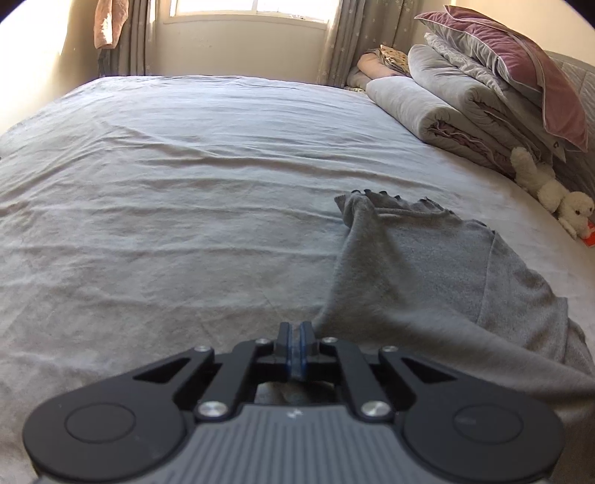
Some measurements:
What's the as-the-crow-flies distance from pixel x=500, y=125 to pixel x=409, y=385 in m?

0.859 m

What's the depth of pixel x=476, y=412 in this frame in m?

0.048 m

Between pixel x=255, y=53 and pixel x=409, y=385, what's closest to the camera?

Pixel x=409, y=385

How far from the camera would you say pixel x=500, y=125 is in m?

0.558 m

